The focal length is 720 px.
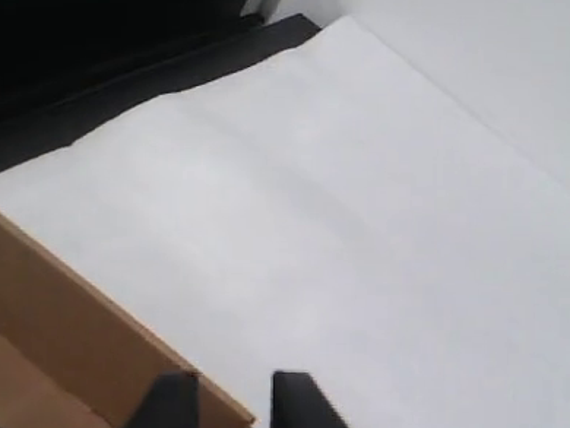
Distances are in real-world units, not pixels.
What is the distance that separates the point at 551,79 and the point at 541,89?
11 mm

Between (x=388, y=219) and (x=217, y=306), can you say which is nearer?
(x=217, y=306)

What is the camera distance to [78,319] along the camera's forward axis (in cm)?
24.5

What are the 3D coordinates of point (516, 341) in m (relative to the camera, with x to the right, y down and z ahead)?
(0.133, 0.074, 0.431)

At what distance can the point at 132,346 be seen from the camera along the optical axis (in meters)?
0.240

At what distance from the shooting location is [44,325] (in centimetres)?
25.1

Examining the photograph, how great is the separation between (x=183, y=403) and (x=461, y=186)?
1.490 ft

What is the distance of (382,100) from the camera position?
1.849 ft

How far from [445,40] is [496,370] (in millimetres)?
329

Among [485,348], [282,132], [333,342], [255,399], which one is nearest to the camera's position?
[255,399]

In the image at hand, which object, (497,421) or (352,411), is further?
(497,421)

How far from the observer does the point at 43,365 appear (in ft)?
0.844

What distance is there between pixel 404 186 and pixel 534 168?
18.2 centimetres

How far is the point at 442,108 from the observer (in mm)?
609

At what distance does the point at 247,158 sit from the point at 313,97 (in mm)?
113

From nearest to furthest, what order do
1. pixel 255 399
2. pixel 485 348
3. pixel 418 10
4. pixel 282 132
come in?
pixel 255 399 < pixel 485 348 < pixel 282 132 < pixel 418 10

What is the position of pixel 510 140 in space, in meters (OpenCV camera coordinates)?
(0.190, -0.062, 0.632)

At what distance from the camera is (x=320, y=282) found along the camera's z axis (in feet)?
1.234

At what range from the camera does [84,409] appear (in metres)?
0.255

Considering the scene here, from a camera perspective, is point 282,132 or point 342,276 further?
point 282,132

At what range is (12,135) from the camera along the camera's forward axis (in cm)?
35.0

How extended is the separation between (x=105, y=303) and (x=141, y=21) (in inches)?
9.94

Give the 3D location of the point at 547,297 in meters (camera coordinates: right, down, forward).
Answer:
(0.168, 0.054, 0.483)
